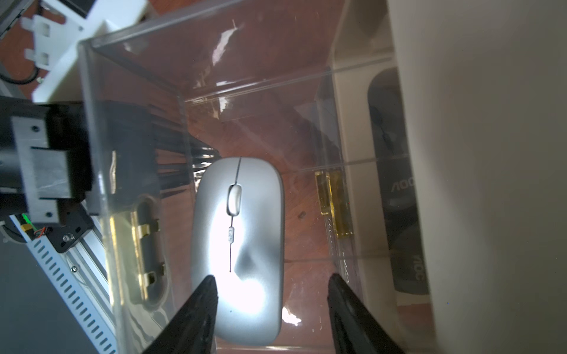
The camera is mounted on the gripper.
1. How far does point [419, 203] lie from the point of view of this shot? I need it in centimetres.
7.0 cm
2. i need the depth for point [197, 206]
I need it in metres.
0.134 m
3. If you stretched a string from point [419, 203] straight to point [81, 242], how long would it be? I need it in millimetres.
449 mm
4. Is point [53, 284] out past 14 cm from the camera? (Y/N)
Y
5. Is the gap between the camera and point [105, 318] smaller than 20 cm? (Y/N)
N
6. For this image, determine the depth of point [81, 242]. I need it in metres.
0.319 m
